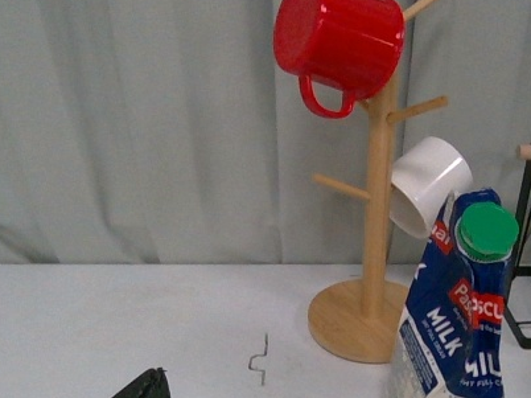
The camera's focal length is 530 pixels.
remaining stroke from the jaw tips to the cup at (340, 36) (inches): 12
